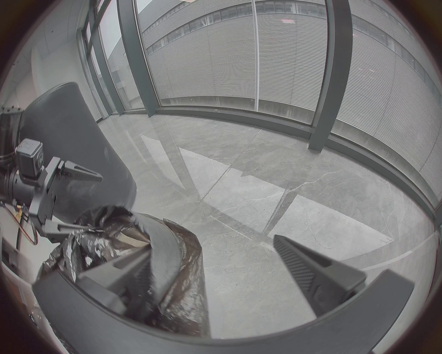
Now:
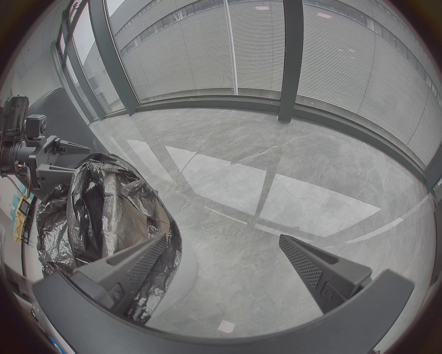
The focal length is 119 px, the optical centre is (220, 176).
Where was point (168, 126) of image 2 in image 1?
[189, 138]
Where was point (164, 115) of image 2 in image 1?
[185, 123]
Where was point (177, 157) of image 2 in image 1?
[198, 180]
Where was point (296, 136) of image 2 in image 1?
[327, 172]
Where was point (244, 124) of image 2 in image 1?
[273, 150]
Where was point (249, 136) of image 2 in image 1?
[279, 165]
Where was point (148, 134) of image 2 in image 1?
[167, 142]
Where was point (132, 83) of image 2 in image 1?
[155, 84]
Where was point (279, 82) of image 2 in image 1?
[313, 106]
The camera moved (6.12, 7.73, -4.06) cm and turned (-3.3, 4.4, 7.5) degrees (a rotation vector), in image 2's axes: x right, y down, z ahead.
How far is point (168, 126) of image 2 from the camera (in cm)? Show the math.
Match in image 1: (189, 138)
Lens distortion: too large to triangulate
Depth by eye: about 65.4 cm
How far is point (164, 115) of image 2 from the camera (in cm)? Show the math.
Match in image 1: (185, 123)
Lens distortion: too large to triangulate
Depth by eye: about 78.4 cm
